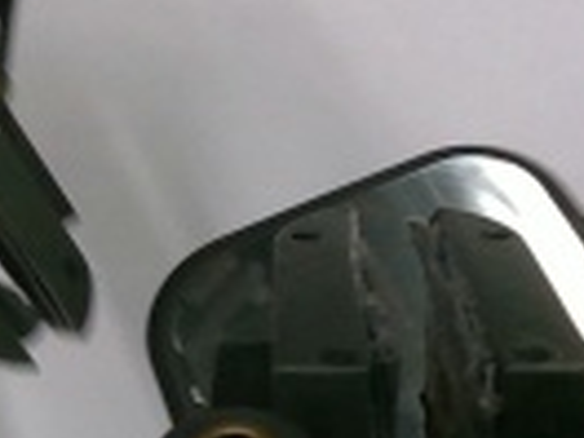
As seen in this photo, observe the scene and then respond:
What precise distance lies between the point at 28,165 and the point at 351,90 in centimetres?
14.1

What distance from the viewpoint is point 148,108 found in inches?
12.05

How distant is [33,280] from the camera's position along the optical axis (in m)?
0.176

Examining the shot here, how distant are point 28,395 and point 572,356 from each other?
20.3cm

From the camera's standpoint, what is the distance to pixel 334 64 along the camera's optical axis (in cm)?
30.6

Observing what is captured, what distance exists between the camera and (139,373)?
253mm

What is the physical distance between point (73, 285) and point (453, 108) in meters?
0.149

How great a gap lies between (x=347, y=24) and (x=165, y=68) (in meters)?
0.061

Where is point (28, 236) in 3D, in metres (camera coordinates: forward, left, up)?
(0.176, 0.048, -0.003)

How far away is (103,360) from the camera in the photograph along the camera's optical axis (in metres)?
0.257

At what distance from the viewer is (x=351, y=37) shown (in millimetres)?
311

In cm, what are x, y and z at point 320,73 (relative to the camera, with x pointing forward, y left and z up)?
(30.4, -0.9, 4.6)

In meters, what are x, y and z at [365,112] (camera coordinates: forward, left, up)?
(0.292, -0.022, 0.032)

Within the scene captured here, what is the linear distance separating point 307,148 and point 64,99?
0.275 feet

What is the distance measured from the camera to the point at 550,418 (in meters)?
0.074

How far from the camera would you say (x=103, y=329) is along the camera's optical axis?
26.2 centimetres

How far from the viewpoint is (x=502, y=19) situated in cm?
30.6
